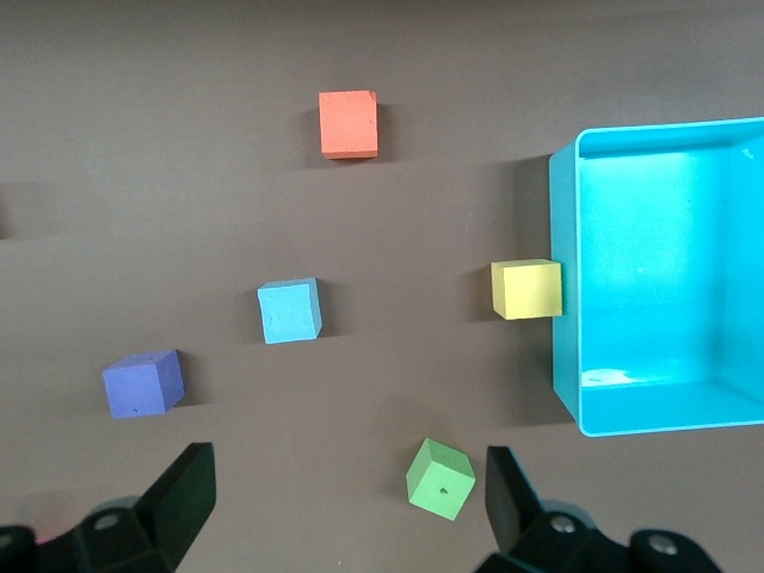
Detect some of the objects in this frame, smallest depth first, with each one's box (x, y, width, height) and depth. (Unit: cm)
1. orange cube: [319, 91, 59, 68], 48.4 cm
2. light blue cube: [258, 278, 64, 66], 51.0 cm
3. yellow cube: [491, 259, 71, 61], 51.7 cm
4. purple cube: [103, 350, 82, 68], 52.5 cm
5. green cube: [406, 438, 69, 82], 54.6 cm
6. blue plastic bin: [549, 118, 215, 318], 56.2 cm

